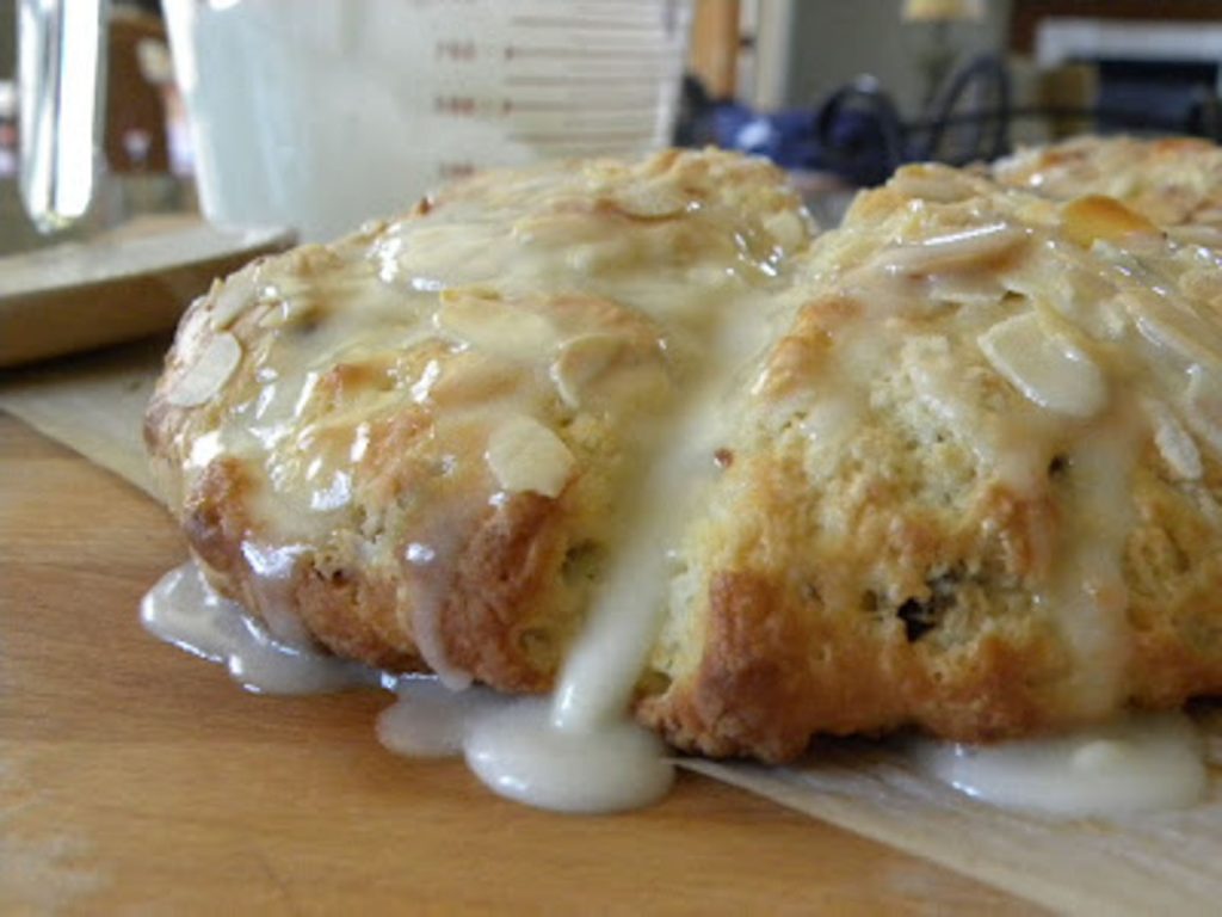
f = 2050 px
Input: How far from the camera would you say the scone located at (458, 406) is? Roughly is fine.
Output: 24 cm
